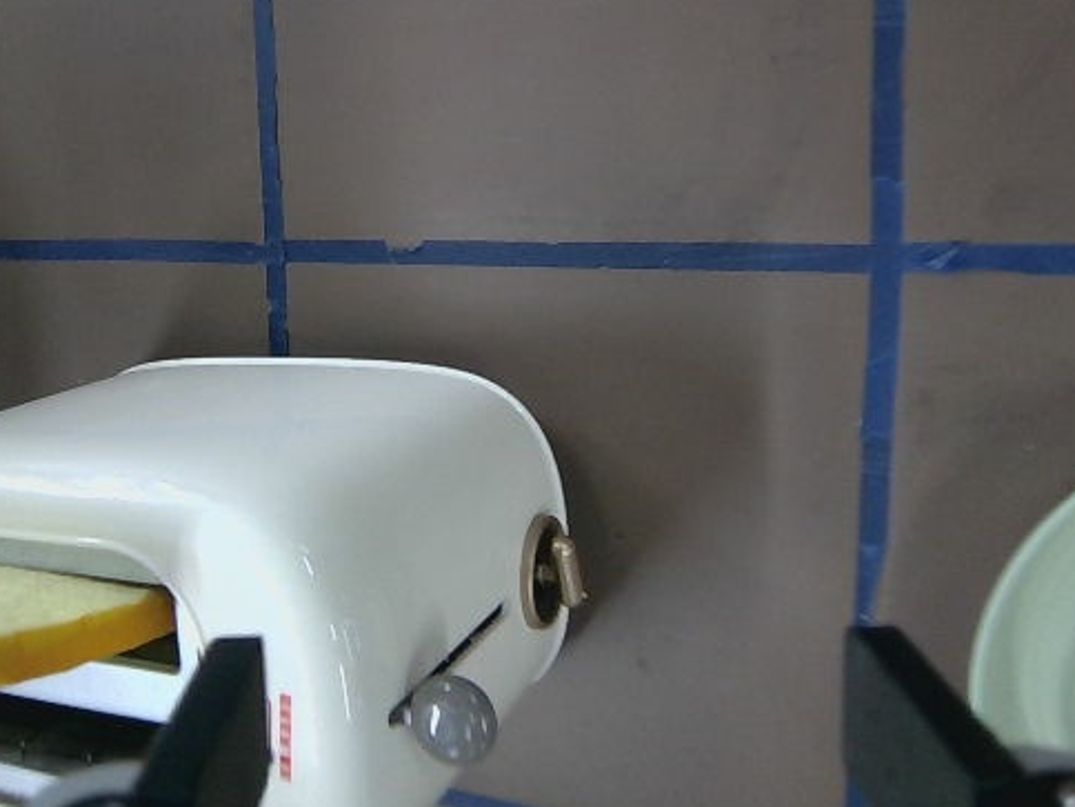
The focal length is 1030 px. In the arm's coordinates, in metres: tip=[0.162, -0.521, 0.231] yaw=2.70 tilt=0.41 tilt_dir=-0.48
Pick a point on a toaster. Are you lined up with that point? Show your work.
Toaster: pixel (358, 519)
Where the gripper would land: (760, 399)
Gap right in the image: about -0.090 m
Gap up in the image: about -0.015 m
Image right, in the arm's axes = (cos(yaw), sin(yaw)) = (cos(2.70), sin(2.70)) = (-0.904, 0.427)
Image up, in the arm's axes = (-sin(yaw), cos(yaw)) = (-0.427, -0.904)
Move = gap right * image right + gap up * image up = -0.090 * (-0.904, 0.427) + (-0.015) * (-0.427, -0.904) = (0.088, -0.025) m
Target = tip + move = (0.162, -0.521) + (0.088, -0.025) = (0.250, -0.546) m
Length of the move = sqrt(0.088^2 + (-0.025)^2) = 0.091 m
Lined up (within 0.02 m)? 0.091 >= 0.02, so no
